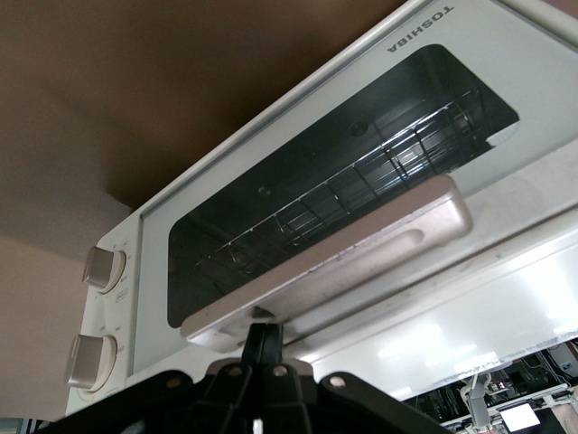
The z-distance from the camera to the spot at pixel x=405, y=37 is 22 centimeters.
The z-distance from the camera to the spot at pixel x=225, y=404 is 8 centimeters.
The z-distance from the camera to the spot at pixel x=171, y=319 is 21 centimeters.
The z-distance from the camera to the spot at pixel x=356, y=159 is 20 centimeters.
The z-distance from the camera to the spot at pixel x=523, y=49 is 16 centimeters.
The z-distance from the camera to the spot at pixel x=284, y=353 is 16 centimeters.
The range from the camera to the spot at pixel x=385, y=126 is 20 centimeters.
